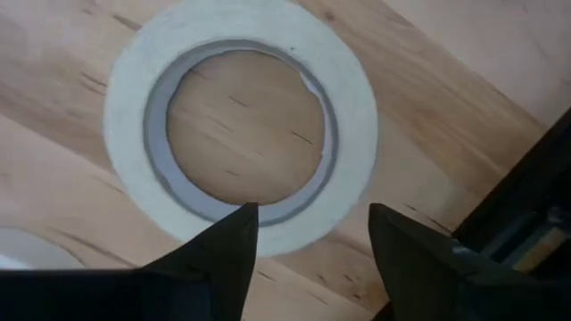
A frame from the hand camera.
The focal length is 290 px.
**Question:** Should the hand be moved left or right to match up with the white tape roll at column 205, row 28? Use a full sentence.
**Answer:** The side of the gripper that the white tape roll at column 205, row 28 is on is the left.

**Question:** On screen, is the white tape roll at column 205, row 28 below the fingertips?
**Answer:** No.

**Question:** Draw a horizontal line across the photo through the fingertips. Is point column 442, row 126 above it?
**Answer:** Yes.

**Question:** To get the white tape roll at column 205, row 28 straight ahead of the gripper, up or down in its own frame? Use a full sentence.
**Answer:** To aim directly at the white tape roll at column 205, row 28, the end effector must shift, in its own frame, up.

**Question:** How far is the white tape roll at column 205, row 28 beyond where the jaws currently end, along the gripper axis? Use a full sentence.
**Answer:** The white tape roll at column 205, row 28 lies ahead of the gripper tips, along the gripper axis, by 0.028 m.

